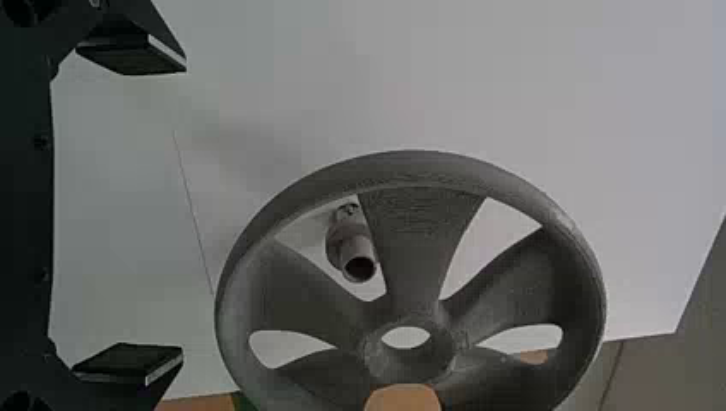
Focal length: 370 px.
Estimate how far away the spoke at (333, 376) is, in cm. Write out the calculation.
True size ~ 7.1 cm
Opposite edges: (297, 360), (370, 392)
Size in the image = sqrt((370 - 297)**2 + (392 - 360)**2) = 80 px
Distance = focal length * true size / size in the image = 370 * 7.1 / 80 = 32.8 cm
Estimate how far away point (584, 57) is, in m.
0.438
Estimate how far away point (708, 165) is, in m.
0.528
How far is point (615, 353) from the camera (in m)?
1.888
